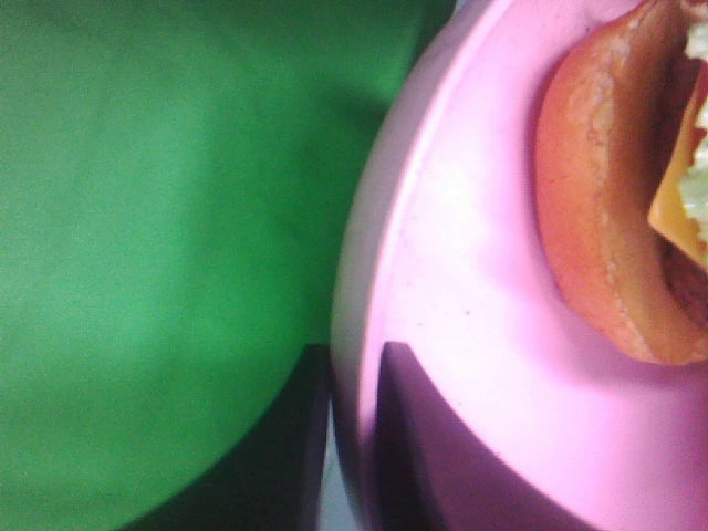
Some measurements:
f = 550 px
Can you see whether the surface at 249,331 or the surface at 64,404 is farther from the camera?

The surface at 249,331

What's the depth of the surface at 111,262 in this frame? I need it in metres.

0.180 m

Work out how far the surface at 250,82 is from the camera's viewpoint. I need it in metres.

0.212 m

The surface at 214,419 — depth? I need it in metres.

0.211 m

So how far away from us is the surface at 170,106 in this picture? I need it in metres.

0.190 m

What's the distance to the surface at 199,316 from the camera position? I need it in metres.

0.203 m

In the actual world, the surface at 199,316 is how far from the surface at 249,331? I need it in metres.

0.023 m

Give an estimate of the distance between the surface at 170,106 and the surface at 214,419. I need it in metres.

0.116 m

